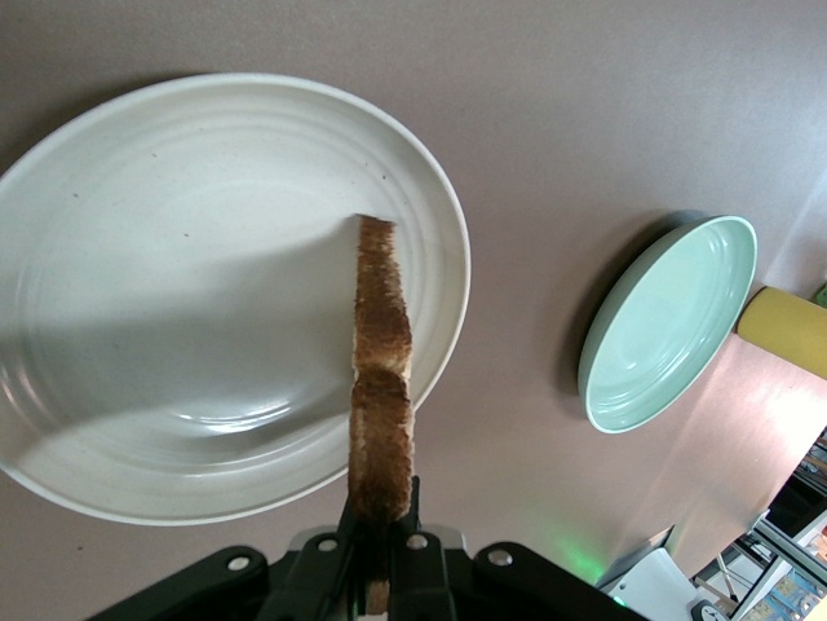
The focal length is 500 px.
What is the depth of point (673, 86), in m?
0.304
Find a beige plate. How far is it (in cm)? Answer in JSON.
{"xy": [128, 194], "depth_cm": 16.8}
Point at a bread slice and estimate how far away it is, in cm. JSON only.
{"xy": [383, 388], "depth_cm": 12.6}
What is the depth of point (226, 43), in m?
0.171
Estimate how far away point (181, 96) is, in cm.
15.6
